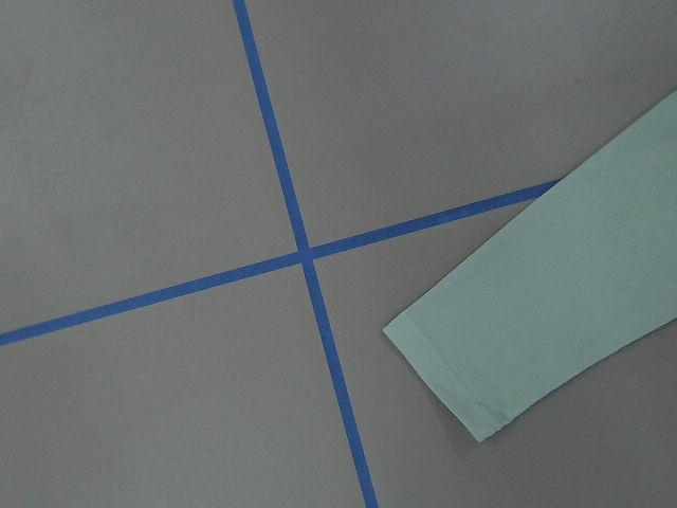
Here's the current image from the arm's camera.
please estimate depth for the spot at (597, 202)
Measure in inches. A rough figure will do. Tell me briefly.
The spot at (597, 202) appears at a camera distance of 16 inches.
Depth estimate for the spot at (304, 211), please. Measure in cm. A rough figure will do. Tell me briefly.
From the lens, the spot at (304, 211) is about 42 centimeters away.
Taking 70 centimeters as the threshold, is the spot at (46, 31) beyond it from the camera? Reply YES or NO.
NO
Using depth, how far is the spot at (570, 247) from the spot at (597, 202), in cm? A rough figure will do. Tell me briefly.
Measured point to point, the spot at (570, 247) and the spot at (597, 202) are 4 centimeters apart.
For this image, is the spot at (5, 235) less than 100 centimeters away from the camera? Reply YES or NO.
YES
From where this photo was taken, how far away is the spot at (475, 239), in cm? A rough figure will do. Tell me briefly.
Seen from the camera, the spot at (475, 239) lies at a depth of 41 centimeters.
